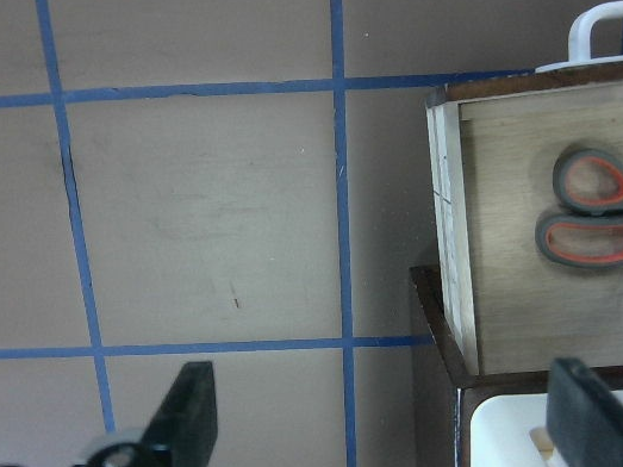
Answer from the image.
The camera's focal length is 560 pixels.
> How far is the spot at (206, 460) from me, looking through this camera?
roughly 13.8 centimetres
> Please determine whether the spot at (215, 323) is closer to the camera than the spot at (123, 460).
no
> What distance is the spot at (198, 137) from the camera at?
roughly 48.7 centimetres
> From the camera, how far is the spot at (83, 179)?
roughly 50.2 centimetres
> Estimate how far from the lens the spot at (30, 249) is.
roughly 52.2 centimetres
